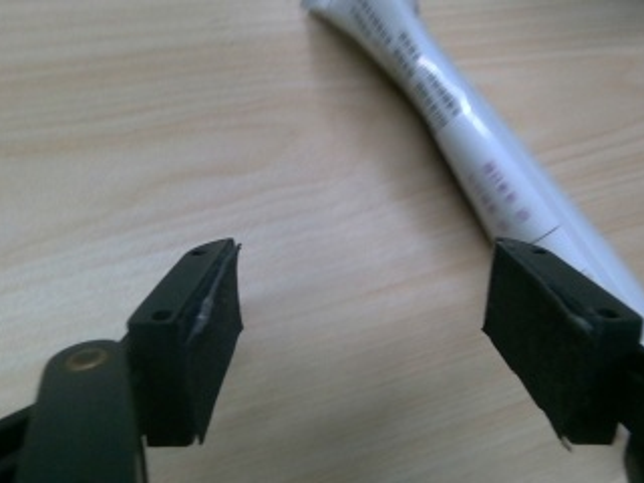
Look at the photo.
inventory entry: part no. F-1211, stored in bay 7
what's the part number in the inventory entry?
F-1211
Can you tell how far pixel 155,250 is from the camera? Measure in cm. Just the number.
13.7
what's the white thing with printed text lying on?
a light wooden surface
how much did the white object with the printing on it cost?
can't tell from the photo
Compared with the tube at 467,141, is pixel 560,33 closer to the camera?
no
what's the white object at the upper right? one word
tube
